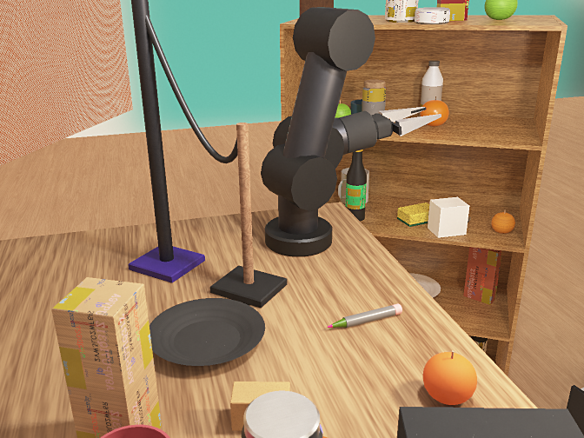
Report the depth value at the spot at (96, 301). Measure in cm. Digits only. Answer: 57.3
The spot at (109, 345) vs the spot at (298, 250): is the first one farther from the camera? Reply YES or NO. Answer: NO
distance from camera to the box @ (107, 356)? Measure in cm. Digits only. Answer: 56.9
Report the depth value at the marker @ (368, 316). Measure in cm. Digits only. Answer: 87.2
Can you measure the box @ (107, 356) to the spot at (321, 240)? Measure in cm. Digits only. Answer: 56.9
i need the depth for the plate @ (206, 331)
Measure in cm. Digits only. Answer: 85.3
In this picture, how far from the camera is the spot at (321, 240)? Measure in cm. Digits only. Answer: 107.7
